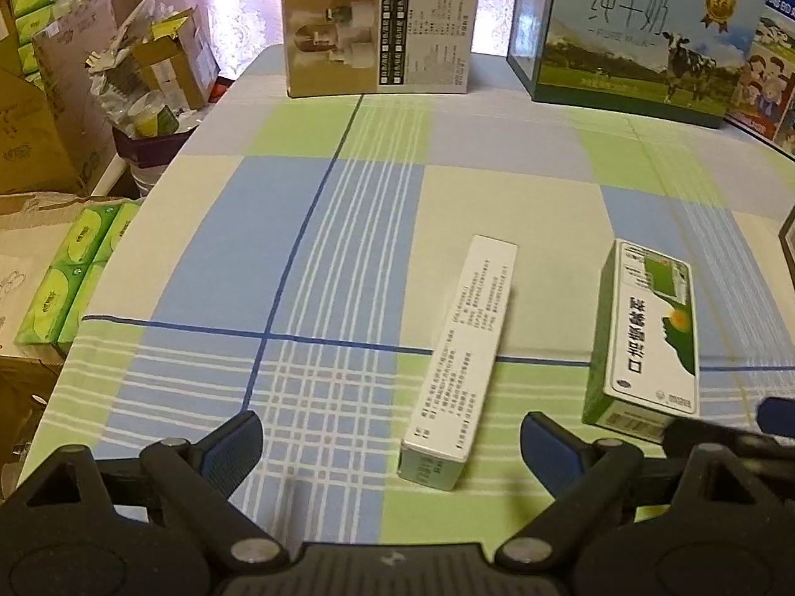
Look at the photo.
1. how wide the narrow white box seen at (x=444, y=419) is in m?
roughly 0.026 m
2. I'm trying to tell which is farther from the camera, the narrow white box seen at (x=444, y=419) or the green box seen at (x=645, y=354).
the green box
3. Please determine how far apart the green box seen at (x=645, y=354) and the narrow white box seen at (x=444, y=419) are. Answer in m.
roughly 0.113 m
